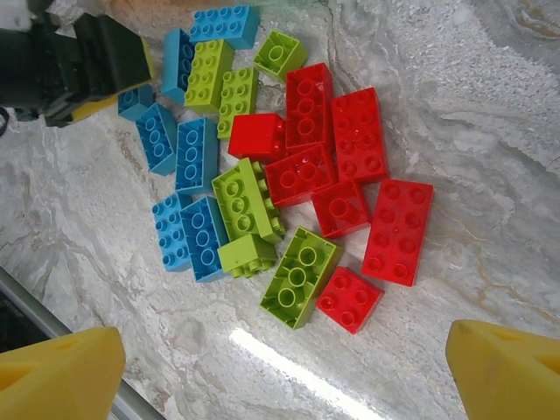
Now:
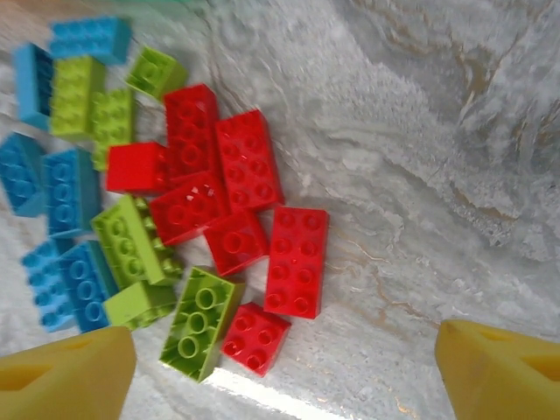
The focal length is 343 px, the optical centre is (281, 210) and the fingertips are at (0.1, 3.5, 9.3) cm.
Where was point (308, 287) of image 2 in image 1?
[409, 255]
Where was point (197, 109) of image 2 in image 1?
[315, 87]
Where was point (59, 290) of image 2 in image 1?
[180, 236]
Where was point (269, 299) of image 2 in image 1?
[369, 262]
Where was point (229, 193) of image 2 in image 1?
[339, 163]
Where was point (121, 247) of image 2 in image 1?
[233, 205]
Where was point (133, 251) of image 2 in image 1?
[244, 210]
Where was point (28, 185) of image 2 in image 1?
[164, 147]
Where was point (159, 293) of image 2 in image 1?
[264, 248]
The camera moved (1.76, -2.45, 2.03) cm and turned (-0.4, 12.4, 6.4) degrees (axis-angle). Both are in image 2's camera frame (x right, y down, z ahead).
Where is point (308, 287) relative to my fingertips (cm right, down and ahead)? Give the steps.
In image 1: (409, 255)
Lens distortion: small
With the camera's turn undone = (409, 255) rotated by (0.4, -12.4, -6.4) degrees = (333, 240)
Disparity in y = 240 - 287 = -47 px
Pixels from centre = 240 - 210 = 30 px
Depth = (focal length · move down - pixels from centre · move ahead) / disparity = (343 · (-2.45) - 30 · 2.03) / (-47) = (-840.35 - 60.9) / (-47) = -901.25 / (-47) = 19.2 cm
Right of the camera = (x - centre x) · depth / focal length = (308 - 281) · 19.2 / 343 = 1.5 cm
Down from the camera = (y - centre y) · depth / focal length = (287 - 210) · 19.2 / 343 = 4.3 cm
Offset = (right, down, depth) - fingertips = (1.5, 4.3, 19.2) - (0.1, 3.5, 9.3) = (1.4, 0.8, 9.9) cm
If I closed now, would that point be between the fingertips? no
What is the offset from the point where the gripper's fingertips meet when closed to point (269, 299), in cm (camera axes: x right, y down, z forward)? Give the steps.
In image 1: (369, 262)
Lens distortion: small
With the camera's turn undone = (369, 262) rotated by (0.4, -12.4, -6.4) degrees = (298, 252)
Disparity in y = 252 - 299 = -47 px
Pixels from centre = 252 - 210 = 42 px
Depth = (focal length · move down - pixels from centre · move ahead) / disparity = (343 · (-2.45) - 42 · 2.03) / (-47) = (-840.35 - 85.26) / (-47) = -925.61 / (-47) = 19.7 cm
Right of the camera = (x - centre x) · depth / focal length = (269 - 281) · 19.7 / 343 = -0.7 cm
Down from the camera = (y - centre y) · depth / focal length = (299 - 210) · 19.7 / 343 = 5.1 cm
Offset = (right, down, depth) - fingertips = (-0.7, 5.1, 19.7) - (0.1, 3.5, 9.3) = (-0.8, 1.6, 10.4) cm
If I closed now, would that point be between the fingertips? no
